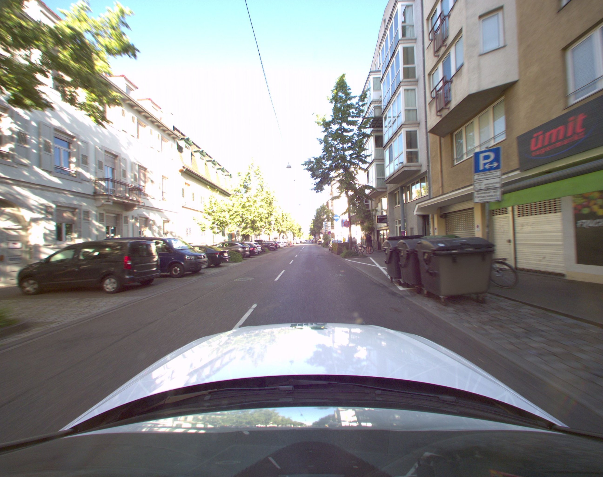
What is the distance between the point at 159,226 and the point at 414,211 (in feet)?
62.9

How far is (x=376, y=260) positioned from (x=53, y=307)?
14.0 meters

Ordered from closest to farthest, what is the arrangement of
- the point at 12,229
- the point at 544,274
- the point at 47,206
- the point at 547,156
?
the point at 547,156
the point at 544,274
the point at 12,229
the point at 47,206

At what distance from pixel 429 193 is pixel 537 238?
20.9ft

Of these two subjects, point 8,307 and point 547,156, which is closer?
point 8,307

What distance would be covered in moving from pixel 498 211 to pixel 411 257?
270 inches

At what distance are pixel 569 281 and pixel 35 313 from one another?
45.2 feet

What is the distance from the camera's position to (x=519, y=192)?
5.42 m

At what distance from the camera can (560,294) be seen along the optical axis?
16.2 feet

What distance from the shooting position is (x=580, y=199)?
614 centimetres

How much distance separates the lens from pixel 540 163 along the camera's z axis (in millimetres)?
5907

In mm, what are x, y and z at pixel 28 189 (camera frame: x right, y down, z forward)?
(-12251, -2100, 9983)

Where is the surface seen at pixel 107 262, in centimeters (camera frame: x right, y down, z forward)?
(-666, 84, 757)

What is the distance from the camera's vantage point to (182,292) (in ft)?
23.9

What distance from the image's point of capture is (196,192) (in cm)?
2500

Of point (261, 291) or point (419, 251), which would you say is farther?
point (261, 291)

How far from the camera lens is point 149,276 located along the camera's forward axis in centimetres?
829

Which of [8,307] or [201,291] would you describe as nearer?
[8,307]

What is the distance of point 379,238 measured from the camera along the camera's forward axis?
24.8m

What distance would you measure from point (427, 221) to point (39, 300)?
771 inches

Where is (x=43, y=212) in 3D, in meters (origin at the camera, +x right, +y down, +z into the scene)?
(-12.17, -1.12, 10.47)

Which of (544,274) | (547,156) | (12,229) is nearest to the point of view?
(547,156)

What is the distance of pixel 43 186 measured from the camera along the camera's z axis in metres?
10.5
